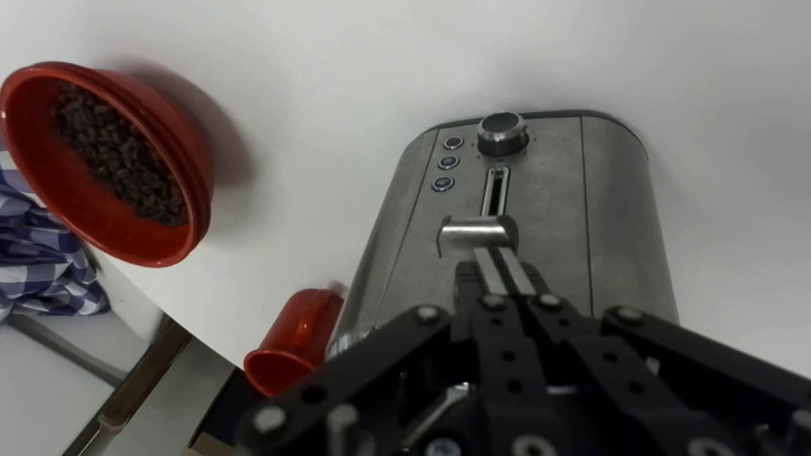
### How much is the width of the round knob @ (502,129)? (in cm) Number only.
2.5

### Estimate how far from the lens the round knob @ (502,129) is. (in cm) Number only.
24.8

